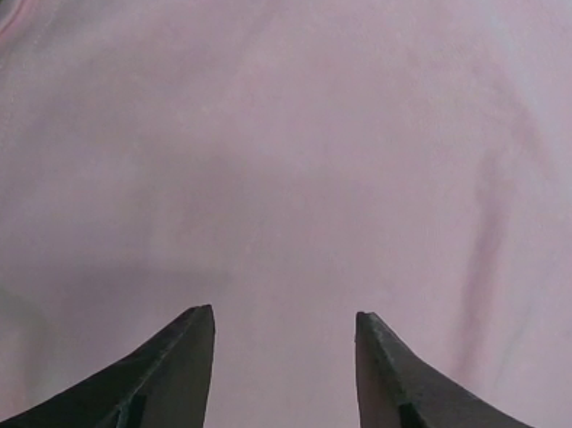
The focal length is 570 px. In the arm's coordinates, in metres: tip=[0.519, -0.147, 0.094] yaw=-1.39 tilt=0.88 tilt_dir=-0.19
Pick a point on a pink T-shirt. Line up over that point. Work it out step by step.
Pink T-shirt: pixel (293, 102)
Where the gripper would land: (211, 285)
Offset right in the image ~ 0.032 m
Offset up in the image ~ 0.071 m
Image right, in the arm's axes = (cos(yaw), sin(yaw)) = (cos(-1.39), sin(-1.39)) = (0.180, -0.984)
Image up, in the arm's axes = (-sin(yaw), cos(yaw)) = (0.984, 0.180)
Move = offset right * image right + offset up * image up = 0.032 * (0.180, -0.984) + 0.071 * (0.984, 0.180) = (0.076, -0.019) m
New position = tip + move = (0.519, -0.147) + (0.076, -0.019) = (0.595, -0.166) m
Length of the move = sqrt(0.076**2 + (-0.019)**2) = 0.078 m
Lined up already (within 0.02 m)? 0.078 >= 0.02, so no
